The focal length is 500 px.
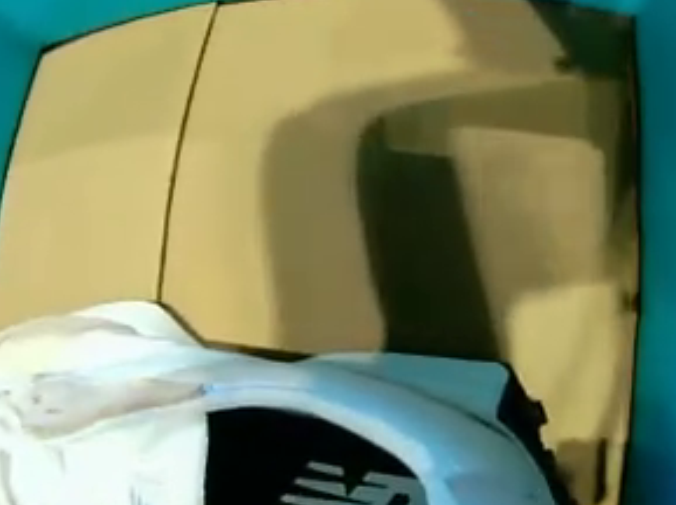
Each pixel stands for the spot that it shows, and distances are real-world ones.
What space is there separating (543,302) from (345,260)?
0.082 meters

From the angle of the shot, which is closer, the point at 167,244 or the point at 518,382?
the point at 518,382

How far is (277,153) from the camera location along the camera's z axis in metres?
0.220

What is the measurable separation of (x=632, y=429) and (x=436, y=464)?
4.92 inches

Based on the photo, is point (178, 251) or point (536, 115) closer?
point (536, 115)

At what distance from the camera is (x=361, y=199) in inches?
8.14

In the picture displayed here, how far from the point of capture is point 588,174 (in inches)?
7.37

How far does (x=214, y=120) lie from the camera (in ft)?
0.759

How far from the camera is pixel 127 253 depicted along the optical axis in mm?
231

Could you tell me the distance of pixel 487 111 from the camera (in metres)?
0.202

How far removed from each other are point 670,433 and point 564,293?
0.231ft

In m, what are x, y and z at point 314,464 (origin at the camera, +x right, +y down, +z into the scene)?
(-0.010, 0.068, 0.152)

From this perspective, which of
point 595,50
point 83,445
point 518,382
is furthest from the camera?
point 595,50

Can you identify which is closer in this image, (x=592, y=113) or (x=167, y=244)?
(x=592, y=113)

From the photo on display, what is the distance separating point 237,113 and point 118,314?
104 millimetres

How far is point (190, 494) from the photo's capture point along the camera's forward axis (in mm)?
102

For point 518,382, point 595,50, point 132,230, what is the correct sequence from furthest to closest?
1. point 132,230
2. point 595,50
3. point 518,382

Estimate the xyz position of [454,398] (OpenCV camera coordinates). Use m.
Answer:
(0.038, 0.048, 0.155)

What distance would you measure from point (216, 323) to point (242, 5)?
0.164 meters

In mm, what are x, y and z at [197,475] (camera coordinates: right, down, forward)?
(-35, 48, 103)

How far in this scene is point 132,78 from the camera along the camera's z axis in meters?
0.251

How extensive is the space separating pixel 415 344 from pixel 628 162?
0.120 metres

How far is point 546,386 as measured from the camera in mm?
175
